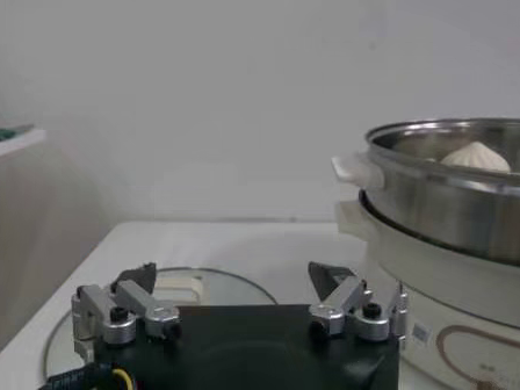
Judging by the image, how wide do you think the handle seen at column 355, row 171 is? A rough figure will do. 5cm
